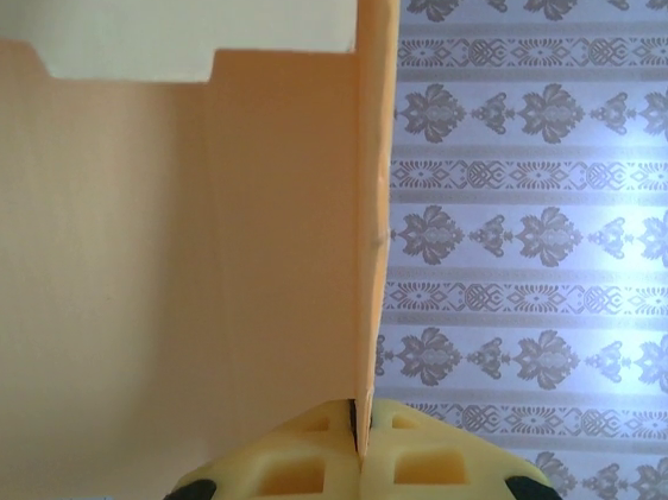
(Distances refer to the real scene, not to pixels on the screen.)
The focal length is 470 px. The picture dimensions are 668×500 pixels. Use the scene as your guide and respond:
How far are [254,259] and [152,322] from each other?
3.2 cm

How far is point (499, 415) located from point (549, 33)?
445mm

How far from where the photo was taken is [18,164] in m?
0.114

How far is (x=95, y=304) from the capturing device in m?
0.121

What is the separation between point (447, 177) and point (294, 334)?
44.6 centimetres

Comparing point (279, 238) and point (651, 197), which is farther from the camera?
point (651, 197)

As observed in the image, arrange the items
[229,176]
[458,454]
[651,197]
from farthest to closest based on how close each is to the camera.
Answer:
1. [651,197]
2. [229,176]
3. [458,454]

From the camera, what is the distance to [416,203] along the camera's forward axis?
0.537 metres

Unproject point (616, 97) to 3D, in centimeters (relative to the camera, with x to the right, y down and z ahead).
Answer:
(32.3, -17.4, 51.2)

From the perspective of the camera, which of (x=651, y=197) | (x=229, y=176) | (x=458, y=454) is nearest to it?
(x=458, y=454)

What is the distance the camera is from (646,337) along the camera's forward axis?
1.677 feet

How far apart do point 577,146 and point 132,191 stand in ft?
1.738

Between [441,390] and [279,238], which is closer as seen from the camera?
[279,238]

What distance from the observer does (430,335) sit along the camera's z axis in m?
0.537

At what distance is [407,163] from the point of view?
537mm

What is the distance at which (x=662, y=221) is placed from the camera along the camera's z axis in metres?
0.508

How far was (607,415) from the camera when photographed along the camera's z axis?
517 mm

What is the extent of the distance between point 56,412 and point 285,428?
84 mm

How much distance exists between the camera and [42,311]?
12.1 centimetres

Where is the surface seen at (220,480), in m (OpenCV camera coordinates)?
(-0.015, 0.031, 0.063)

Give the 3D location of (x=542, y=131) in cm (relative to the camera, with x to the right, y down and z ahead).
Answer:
(24.0, -13.7, 52.1)

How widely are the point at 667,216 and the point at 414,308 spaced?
1.003 feet

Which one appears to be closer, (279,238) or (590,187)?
(279,238)
